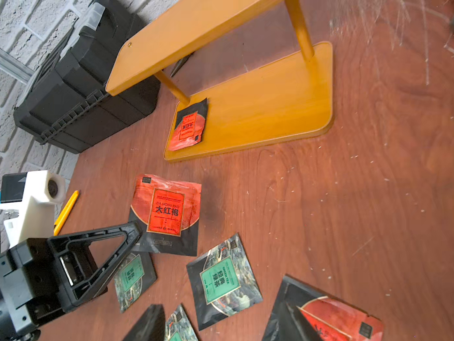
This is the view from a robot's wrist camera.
What's the straight-line gap from fingertip to the red bag located at column 188, row 127, in centimeters? Number only.
36.0

